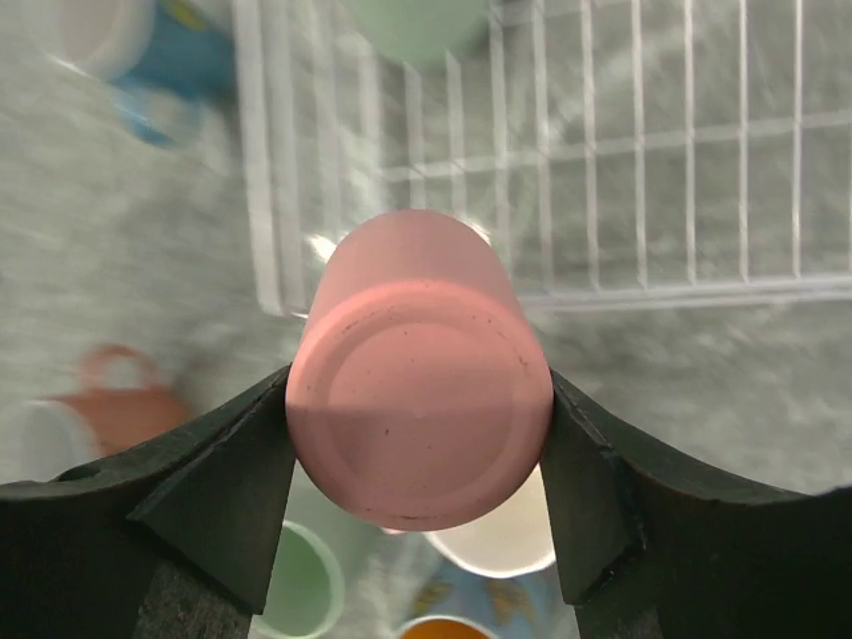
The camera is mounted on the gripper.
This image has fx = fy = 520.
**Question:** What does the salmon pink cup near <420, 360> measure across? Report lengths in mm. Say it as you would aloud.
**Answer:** fifty-eight millimetres

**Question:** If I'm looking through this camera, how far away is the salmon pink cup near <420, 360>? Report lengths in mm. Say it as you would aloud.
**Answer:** one hundred eleven millimetres

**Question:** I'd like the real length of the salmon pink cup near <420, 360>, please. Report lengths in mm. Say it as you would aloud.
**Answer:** eighty-one millimetres

